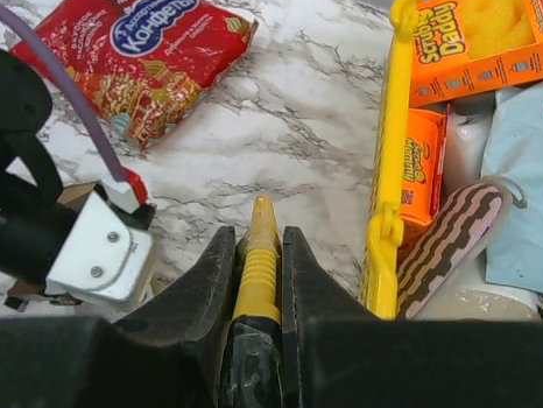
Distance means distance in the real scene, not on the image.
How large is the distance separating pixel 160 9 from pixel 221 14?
0.07 metres

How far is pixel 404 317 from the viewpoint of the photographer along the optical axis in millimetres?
323

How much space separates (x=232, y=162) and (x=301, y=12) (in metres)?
0.24

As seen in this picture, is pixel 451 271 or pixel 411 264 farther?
pixel 411 264

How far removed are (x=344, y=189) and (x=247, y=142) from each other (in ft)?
0.41

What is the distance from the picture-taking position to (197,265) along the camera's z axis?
0.367ft

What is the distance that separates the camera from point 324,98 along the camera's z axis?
0.56 meters

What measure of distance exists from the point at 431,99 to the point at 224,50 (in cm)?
25.4

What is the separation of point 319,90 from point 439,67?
20.2 centimetres

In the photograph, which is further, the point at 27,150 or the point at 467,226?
the point at 467,226

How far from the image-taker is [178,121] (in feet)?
1.72

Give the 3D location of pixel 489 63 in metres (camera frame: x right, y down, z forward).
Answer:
(0.182, -0.117, 0.368)

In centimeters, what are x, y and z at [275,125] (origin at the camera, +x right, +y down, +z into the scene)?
(0.5, -9.6, 55.0)

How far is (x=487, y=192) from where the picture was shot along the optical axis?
1.110ft

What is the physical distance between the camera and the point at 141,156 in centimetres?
53.4

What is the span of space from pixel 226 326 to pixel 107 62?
1.636ft

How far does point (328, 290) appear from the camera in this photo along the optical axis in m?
0.09

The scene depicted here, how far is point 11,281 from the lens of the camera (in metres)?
0.49

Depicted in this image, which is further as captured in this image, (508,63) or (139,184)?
(508,63)

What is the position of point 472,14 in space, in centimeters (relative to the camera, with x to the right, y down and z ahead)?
(18.0, -16.9, 39.4)

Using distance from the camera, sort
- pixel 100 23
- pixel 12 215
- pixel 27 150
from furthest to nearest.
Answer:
pixel 100 23 > pixel 12 215 > pixel 27 150

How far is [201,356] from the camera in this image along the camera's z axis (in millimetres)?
66

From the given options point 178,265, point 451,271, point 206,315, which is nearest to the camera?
point 206,315
